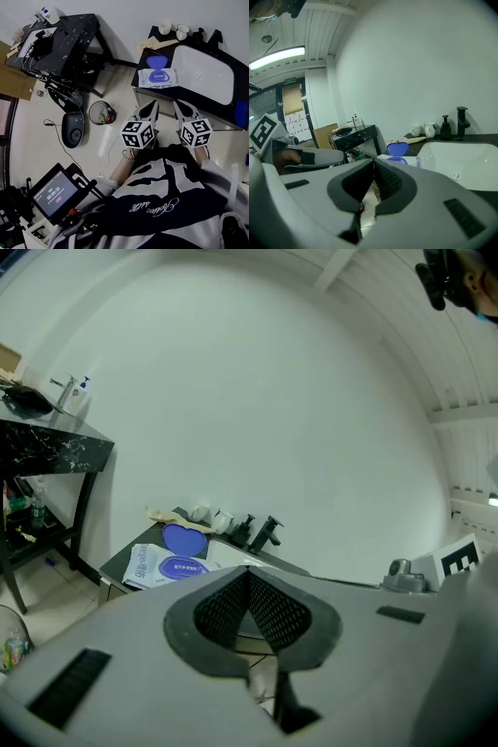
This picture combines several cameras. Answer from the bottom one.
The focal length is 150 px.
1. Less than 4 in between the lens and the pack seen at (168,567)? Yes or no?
no
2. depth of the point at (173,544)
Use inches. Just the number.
12
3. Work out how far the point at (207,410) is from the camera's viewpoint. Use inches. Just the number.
22
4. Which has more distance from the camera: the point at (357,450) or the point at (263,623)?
point at (357,450)
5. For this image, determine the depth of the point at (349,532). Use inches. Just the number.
31
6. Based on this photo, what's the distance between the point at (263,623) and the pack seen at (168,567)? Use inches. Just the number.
9
